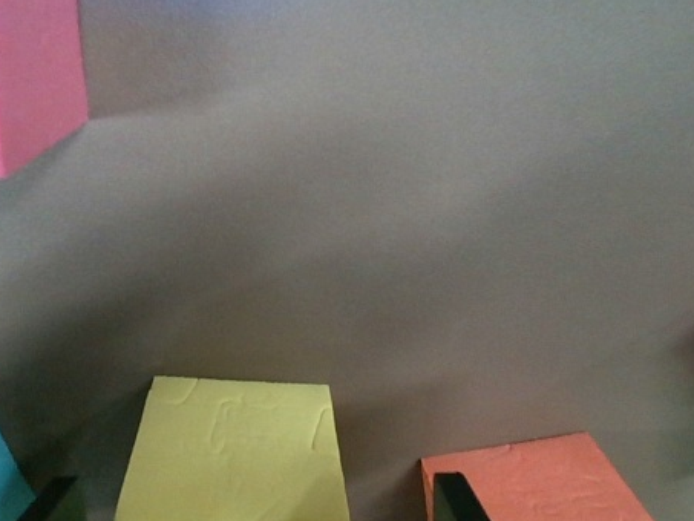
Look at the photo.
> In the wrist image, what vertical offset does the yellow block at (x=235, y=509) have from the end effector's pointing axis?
The up/down move of the end effector in its own frame that lines it up with the yellow block at (x=235, y=509) is 0.1 inches down.
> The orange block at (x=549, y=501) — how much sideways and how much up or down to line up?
The alignment correction needed for the orange block at (x=549, y=501) in the gripper frame is 3.6 inches right and 0.8 inches down.
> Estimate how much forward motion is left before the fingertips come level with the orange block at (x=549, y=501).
The approach depth from the fingertips to the orange block at (x=549, y=501) is about 1.0 inches.
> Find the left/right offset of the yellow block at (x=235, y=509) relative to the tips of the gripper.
The lateral shift required before the jaws line up with the yellow block at (x=235, y=509) is 0.2 inches left.
